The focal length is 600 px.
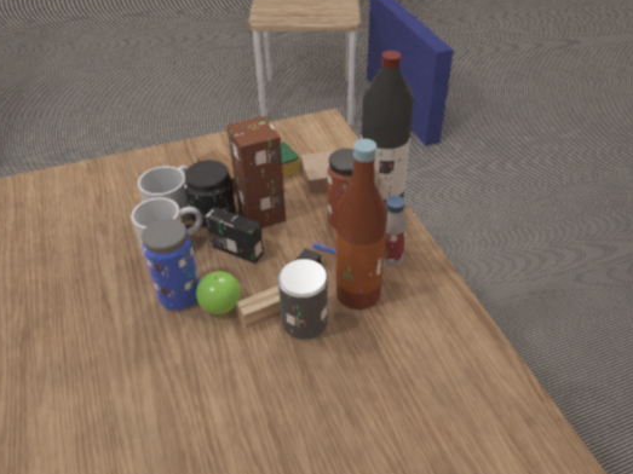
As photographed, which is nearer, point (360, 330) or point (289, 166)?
point (360, 330)

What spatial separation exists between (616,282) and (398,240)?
1268 millimetres

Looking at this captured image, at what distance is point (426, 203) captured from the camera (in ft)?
7.341

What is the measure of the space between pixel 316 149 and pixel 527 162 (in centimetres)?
140.4

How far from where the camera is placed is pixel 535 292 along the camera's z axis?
1916 millimetres

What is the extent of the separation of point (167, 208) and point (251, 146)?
20.2cm

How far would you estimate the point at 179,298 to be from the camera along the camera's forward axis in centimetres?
96.7

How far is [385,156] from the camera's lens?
105.3cm

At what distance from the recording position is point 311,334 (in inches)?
36.70

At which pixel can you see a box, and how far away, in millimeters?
(235, 235), 1036 millimeters

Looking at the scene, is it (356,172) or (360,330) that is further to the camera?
(360,330)

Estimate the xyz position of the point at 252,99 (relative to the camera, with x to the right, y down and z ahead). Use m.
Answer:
(-0.297, -0.637, 2.785)

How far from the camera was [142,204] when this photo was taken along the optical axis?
1057mm

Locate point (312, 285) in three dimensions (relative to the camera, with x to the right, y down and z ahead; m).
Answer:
(-0.005, 0.071, 0.878)

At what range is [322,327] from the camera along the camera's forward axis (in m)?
0.938

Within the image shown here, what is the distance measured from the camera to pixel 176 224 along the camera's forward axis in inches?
36.45

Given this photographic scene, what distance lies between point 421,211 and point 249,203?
124.3cm

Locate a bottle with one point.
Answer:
(395, 231)

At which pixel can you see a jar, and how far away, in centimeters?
(208, 188), 106.4 centimeters
